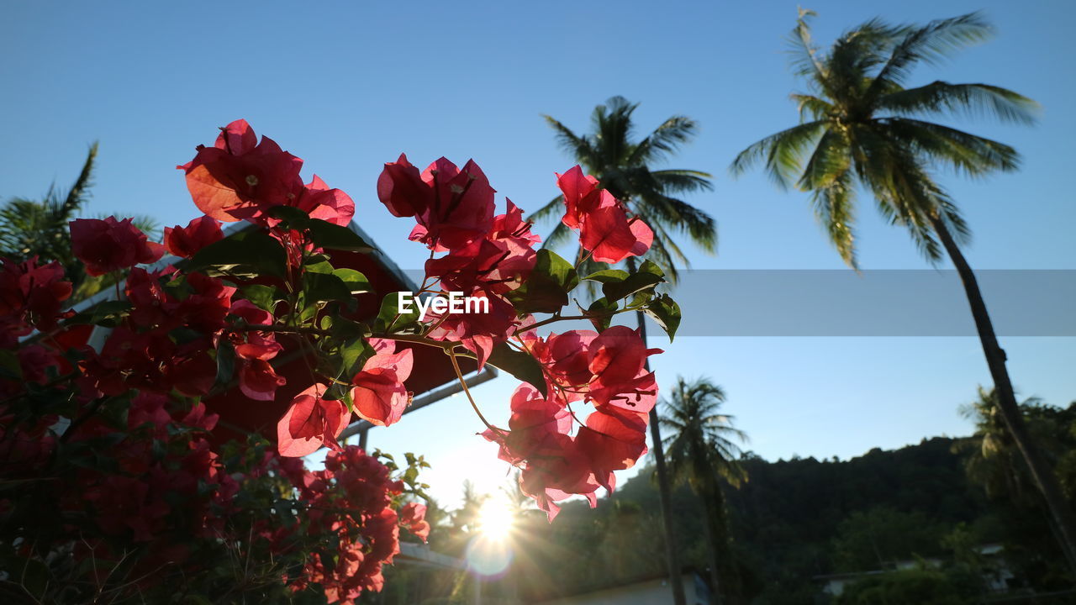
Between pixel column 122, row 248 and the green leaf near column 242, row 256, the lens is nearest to the green leaf near column 242, row 256.
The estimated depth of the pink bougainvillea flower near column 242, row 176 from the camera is 0.351 m.
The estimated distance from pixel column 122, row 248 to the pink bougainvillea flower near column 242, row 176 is 0.110 m.
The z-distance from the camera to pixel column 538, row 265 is 0.352 m.
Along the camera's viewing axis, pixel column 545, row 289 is 0.345 m out.
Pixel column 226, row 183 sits 0.354 m from the camera.
